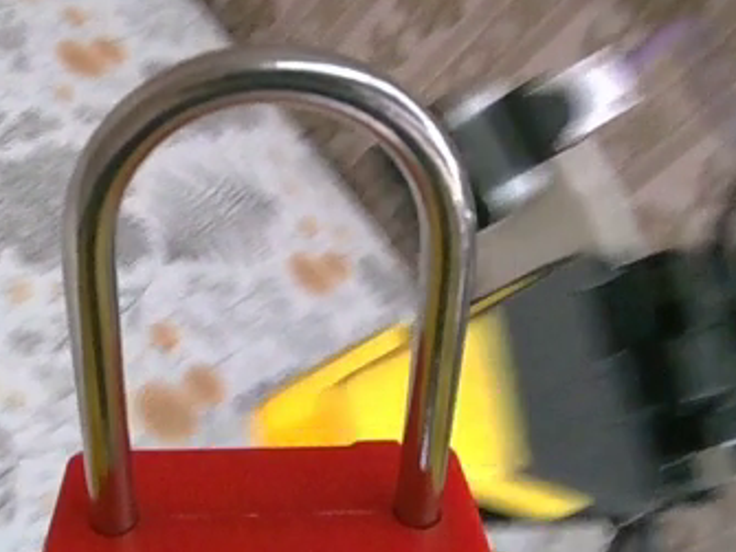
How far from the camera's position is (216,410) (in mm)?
501

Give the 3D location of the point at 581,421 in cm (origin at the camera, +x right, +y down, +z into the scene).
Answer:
(4.7, 3.3, 20.0)

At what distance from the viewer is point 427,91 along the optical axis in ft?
2.61

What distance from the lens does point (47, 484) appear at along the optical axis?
39.0 cm

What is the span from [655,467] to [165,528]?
6.59 inches

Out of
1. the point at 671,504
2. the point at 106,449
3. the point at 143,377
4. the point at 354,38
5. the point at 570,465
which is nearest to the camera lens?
the point at 106,449

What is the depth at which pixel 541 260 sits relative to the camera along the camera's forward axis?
0.27 metres

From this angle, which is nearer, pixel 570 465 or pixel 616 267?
pixel 570 465

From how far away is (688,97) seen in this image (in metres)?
0.70

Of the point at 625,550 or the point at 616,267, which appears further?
the point at 625,550

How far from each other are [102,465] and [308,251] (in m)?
0.61

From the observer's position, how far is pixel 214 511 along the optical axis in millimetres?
77

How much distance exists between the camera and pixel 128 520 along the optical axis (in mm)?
75

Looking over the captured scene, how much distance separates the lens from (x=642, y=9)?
70.3 centimetres

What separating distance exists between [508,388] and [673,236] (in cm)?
57.5

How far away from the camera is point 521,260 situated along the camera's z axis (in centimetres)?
26.7

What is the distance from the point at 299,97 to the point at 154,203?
534 millimetres

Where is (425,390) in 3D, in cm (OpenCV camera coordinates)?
(0.5, 1.0, 7.9)

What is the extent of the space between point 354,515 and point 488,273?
19.9cm

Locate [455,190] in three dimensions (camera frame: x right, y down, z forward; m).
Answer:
(0.007, -0.007, 0.073)

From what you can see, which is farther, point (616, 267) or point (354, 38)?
point (354, 38)

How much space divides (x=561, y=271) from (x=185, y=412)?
12.62 inches

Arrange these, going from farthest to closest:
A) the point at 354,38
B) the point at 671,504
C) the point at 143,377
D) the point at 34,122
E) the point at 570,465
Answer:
the point at 354,38, the point at 34,122, the point at 143,377, the point at 671,504, the point at 570,465
